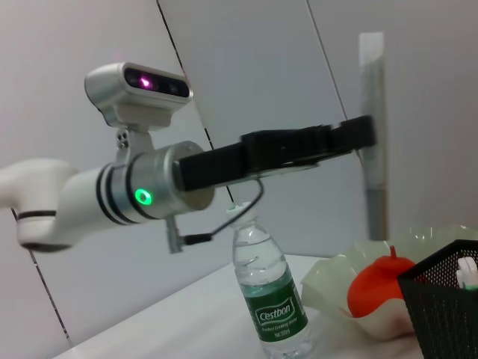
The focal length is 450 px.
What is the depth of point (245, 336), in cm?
60.7
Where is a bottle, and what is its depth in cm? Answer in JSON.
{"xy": [263, 272], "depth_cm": 49.1}
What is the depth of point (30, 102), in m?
0.830
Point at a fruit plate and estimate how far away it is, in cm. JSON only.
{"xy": [326, 283], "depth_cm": 57.3}
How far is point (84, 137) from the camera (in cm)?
86.8
